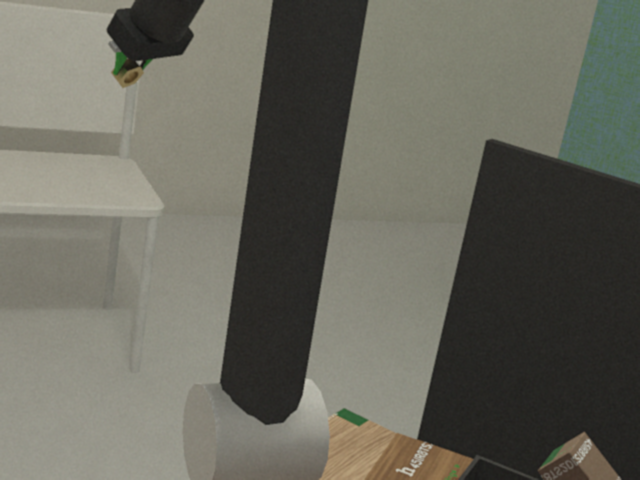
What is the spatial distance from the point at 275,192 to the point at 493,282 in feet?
2.314

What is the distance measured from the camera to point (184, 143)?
3.788m

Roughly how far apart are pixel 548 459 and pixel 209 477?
29.3cm

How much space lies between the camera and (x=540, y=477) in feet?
4.634

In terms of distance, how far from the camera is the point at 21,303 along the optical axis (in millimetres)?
2960

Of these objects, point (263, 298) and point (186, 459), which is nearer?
point (263, 298)

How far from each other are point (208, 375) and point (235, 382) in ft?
6.482

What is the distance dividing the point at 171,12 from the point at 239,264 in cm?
46.5

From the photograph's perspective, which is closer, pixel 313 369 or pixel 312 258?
pixel 312 258

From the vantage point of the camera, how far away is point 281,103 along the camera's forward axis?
0.731m

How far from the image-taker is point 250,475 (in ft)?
2.642

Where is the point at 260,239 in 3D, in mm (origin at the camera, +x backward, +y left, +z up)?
(-763, 44, 0)

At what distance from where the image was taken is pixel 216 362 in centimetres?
282.4

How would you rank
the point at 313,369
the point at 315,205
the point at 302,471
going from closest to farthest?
the point at 315,205
the point at 302,471
the point at 313,369

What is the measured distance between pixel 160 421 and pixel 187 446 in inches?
66.27

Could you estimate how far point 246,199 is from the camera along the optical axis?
776 millimetres

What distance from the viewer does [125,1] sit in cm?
351.7

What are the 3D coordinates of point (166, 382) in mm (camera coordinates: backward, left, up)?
(-2673, 396, -368)

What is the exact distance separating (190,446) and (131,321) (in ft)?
7.129

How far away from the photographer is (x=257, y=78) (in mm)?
3797

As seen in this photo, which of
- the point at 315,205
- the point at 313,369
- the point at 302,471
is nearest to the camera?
the point at 315,205

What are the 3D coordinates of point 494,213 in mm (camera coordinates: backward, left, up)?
(-1375, -232, 35)
